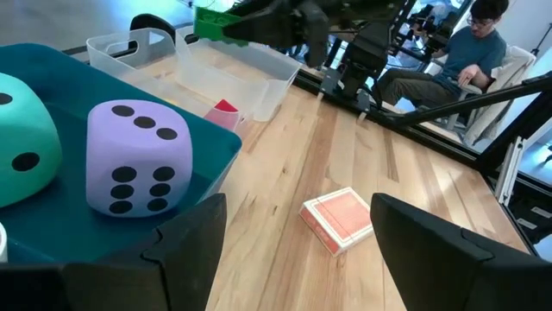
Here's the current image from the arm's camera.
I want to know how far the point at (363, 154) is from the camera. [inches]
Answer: approx. 20.2 in
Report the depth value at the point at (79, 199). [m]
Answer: approx. 0.249 m
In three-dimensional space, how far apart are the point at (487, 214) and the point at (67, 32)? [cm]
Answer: approx. 288.7 cm
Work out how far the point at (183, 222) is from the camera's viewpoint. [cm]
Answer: approx. 7.8 cm
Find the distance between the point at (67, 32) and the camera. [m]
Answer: approx. 2.201 m
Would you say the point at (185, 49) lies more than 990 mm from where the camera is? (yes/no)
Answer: no
